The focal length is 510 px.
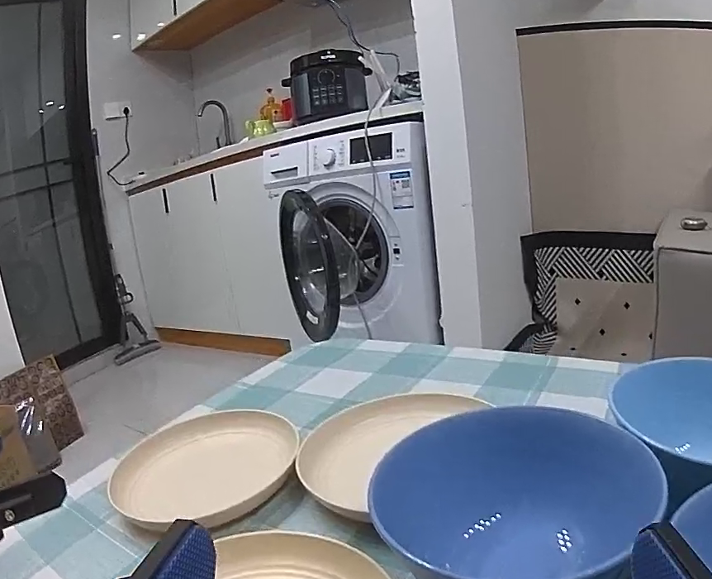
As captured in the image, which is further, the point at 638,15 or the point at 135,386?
the point at 135,386

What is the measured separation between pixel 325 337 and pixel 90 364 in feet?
5.293

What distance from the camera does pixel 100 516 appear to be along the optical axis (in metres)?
0.402

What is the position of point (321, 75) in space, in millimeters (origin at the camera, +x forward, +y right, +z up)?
(1635, -134, 741)

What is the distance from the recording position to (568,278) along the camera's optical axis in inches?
69.22

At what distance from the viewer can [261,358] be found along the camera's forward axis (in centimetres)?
215.8

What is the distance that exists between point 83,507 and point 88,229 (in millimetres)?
2349

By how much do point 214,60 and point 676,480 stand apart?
2995 mm

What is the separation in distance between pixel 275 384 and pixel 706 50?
168.1 centimetres

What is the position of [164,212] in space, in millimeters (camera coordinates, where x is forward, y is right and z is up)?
(2358, -942, 407)

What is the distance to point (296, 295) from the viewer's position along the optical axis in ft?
5.661

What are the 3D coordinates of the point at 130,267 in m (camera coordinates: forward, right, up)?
(2.590, -1.236, 0.162)

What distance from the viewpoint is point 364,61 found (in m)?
1.728

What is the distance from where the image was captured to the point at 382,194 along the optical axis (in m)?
1.495

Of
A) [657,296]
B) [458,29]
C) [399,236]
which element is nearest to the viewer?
[657,296]

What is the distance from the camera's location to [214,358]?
226.9cm

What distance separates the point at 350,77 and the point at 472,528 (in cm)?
164.3

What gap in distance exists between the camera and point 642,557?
8.3 centimetres

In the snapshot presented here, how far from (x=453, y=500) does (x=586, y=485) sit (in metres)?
0.088

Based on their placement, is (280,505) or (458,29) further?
(458,29)

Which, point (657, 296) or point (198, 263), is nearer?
point (657, 296)

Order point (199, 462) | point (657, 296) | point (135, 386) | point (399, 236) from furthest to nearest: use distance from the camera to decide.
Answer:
point (135, 386) → point (399, 236) → point (657, 296) → point (199, 462)

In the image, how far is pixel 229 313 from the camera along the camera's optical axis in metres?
2.250
